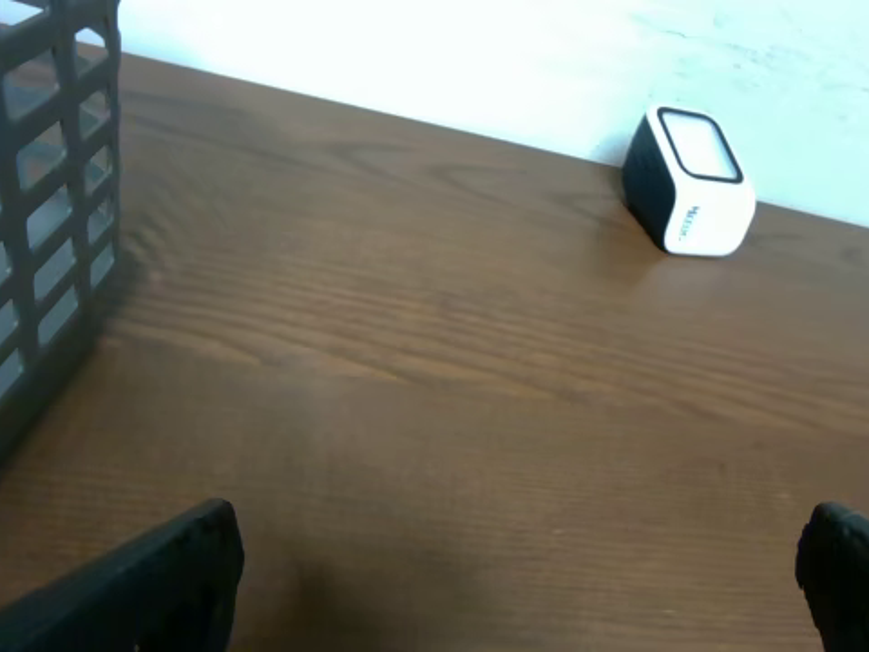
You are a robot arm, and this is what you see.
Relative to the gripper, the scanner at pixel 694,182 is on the right.
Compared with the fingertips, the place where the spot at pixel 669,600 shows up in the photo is lower.
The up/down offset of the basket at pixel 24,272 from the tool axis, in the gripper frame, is 0.6 centimeters up.
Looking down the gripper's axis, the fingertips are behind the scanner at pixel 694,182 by 40.4 centimeters.
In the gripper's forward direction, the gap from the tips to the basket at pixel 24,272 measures 10.4 centimeters.
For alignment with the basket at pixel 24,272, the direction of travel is left.
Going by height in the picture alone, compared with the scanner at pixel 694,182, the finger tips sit lower.
